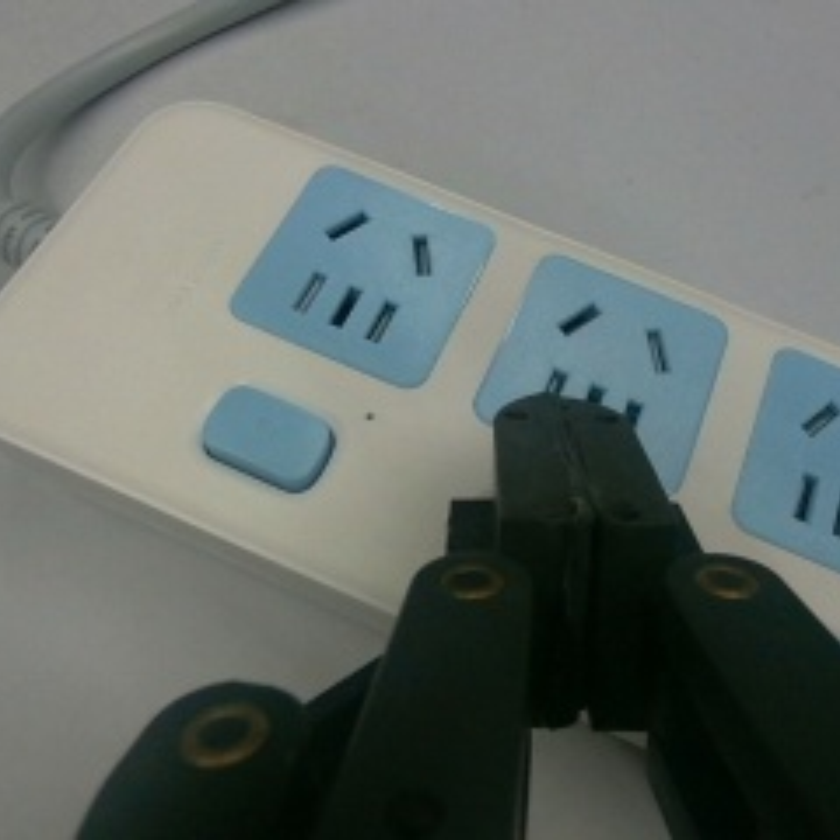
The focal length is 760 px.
The blue switch button at (267, 435) — real length?
A. 1.9 centimeters
B. 3.7 centimeters
Answer: A
Find the distance between the strip at (183, 383) and the blue switch button at (267, 435). In centimetres, please.
Answer: 1.6 centimeters
How far should the jaws open to grab the blue switch button at (267, 435) in centimetres?
Answer: 1.2 centimeters
Please tell me the depth of the strip at (183, 383) as seen from the camera.
A. 25.0 centimeters
B. 11.4 centimeters
Answer: B
